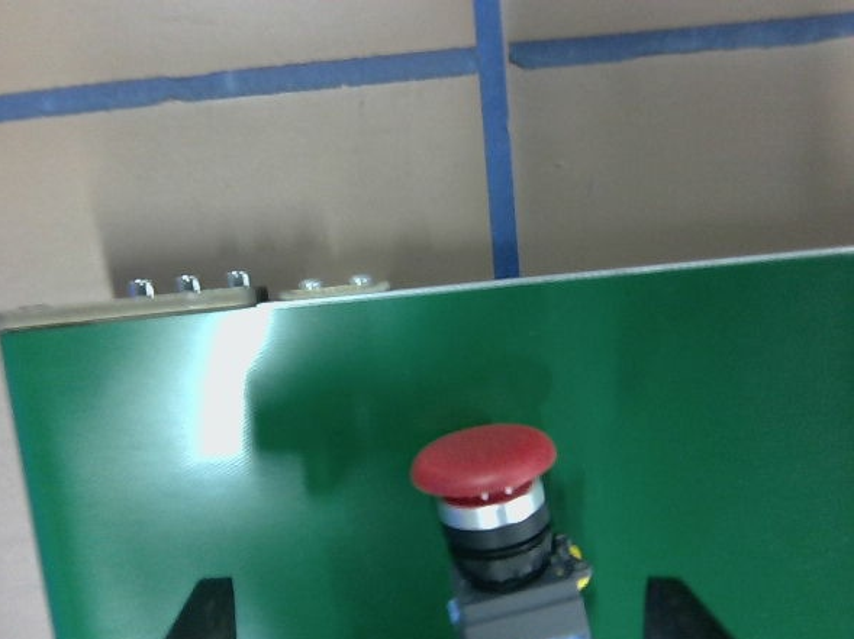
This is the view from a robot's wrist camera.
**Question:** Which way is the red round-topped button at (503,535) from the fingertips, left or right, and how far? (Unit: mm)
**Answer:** 18 mm right

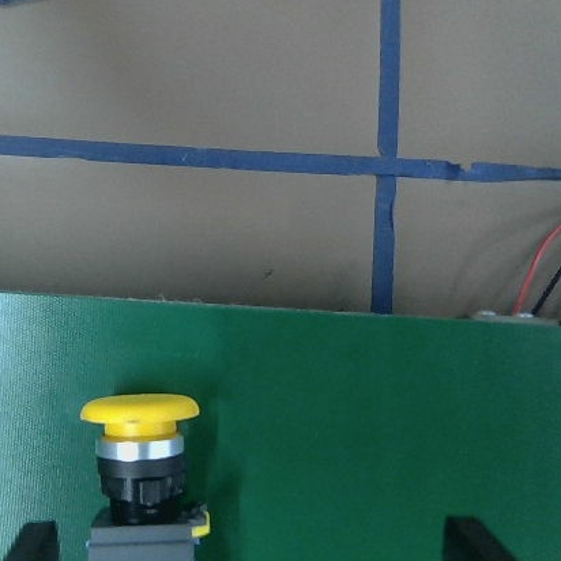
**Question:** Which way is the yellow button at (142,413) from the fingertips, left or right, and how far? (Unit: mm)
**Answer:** 31 mm left

